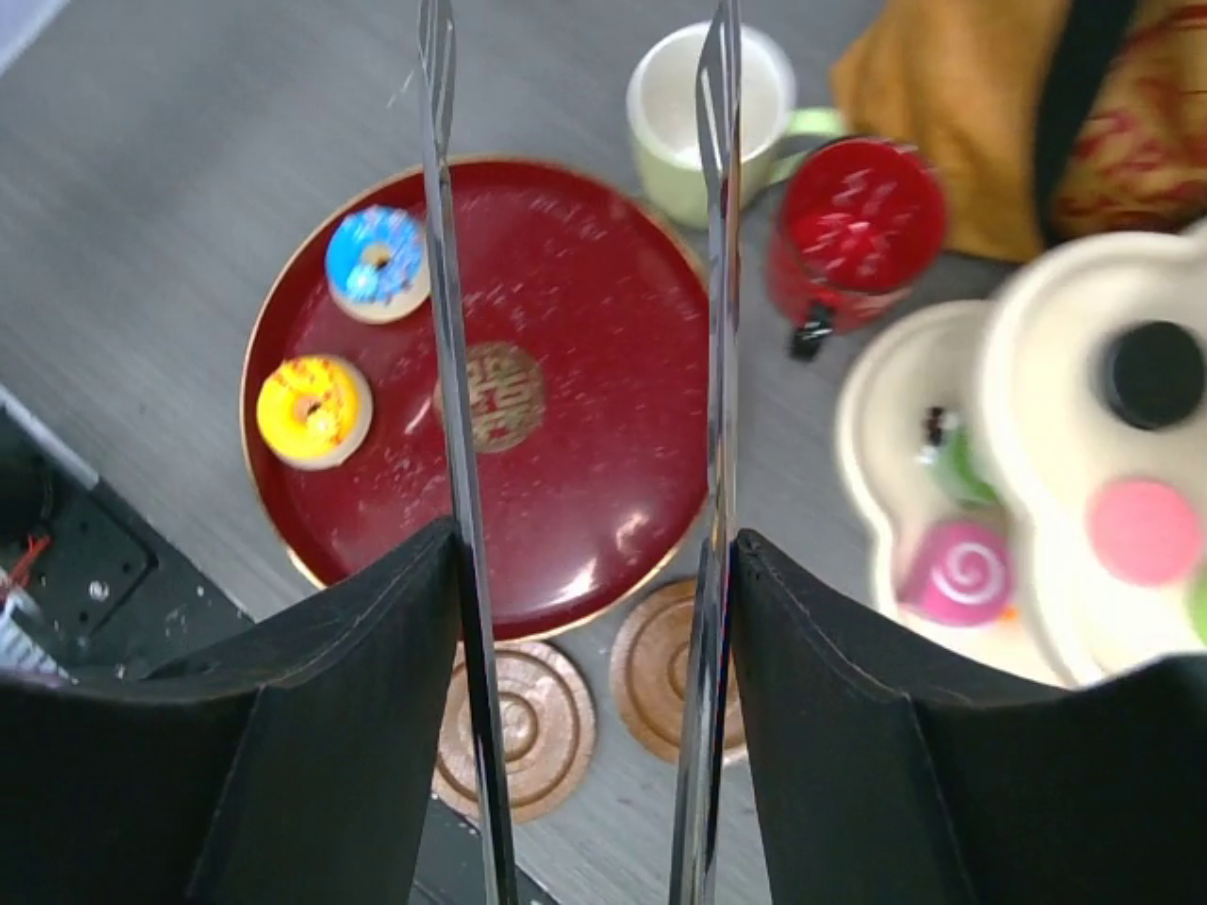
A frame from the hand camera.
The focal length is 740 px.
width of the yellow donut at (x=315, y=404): 6.7 cm
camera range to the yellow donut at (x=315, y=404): 44.1 cm
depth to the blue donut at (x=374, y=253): 45.4 cm
